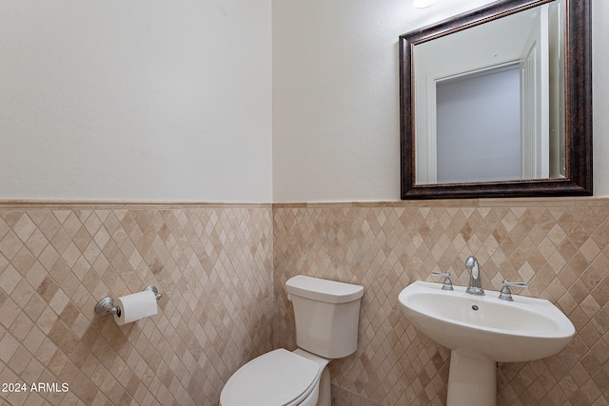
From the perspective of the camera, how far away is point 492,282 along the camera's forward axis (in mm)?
1232

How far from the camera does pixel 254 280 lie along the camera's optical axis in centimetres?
177

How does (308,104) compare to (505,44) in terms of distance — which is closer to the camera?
(505,44)

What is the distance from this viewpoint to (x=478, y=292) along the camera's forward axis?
1203 mm

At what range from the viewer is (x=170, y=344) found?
53.2 inches

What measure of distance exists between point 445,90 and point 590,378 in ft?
4.16

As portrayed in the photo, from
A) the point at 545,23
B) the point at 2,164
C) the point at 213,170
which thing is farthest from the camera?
the point at 213,170

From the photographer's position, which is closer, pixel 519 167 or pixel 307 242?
pixel 519 167

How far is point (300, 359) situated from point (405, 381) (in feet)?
1.73

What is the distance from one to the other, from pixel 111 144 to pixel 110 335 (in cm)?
76

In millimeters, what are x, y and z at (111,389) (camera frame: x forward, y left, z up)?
(1152, 760, -735)

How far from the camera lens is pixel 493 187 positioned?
4.03ft

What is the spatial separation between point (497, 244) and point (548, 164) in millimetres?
366

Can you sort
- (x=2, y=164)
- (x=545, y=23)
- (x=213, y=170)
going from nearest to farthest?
(x=2, y=164)
(x=545, y=23)
(x=213, y=170)

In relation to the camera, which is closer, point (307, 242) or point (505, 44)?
point (505, 44)

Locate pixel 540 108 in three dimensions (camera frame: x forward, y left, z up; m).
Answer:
(1.15, -0.93, 0.37)

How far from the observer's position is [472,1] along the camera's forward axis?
1280 millimetres

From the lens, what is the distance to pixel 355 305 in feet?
5.02

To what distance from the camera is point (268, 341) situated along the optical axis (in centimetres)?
189

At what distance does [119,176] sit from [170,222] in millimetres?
292

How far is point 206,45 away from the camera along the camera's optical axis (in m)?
1.53

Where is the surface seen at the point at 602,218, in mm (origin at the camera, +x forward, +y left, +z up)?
(1042, -1063, -54)

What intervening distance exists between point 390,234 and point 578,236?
0.70 metres
